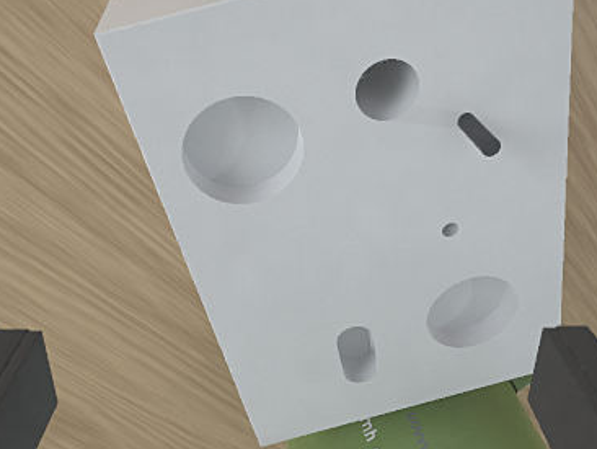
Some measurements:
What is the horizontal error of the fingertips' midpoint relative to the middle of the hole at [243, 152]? Approx. 1.9cm.
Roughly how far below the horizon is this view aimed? Approx. 54 deg.
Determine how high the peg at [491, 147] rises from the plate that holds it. Approx. 1.4cm.
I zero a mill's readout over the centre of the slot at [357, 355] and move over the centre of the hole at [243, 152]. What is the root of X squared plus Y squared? Approx. 7.8cm.
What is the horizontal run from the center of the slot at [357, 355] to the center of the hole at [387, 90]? Approx. 8.5cm.
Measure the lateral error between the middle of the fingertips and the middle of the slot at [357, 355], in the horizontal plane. Approx. 5.9cm.
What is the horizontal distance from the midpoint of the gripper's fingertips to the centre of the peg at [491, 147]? Approx. 5.4cm.
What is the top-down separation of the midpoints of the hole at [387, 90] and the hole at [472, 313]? Approx. 7.9cm.
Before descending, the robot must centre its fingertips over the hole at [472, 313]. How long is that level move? Approx. 7.3cm.
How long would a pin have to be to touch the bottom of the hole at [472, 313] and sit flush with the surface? Approx. 0.8cm.
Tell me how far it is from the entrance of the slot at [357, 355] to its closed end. Approx. 1.0cm.
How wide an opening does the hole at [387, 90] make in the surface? Approx. 1.5cm.
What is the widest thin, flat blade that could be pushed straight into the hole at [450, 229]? Approx. 0.5cm.
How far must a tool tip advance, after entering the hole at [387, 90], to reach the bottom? Approx. 2.7cm.
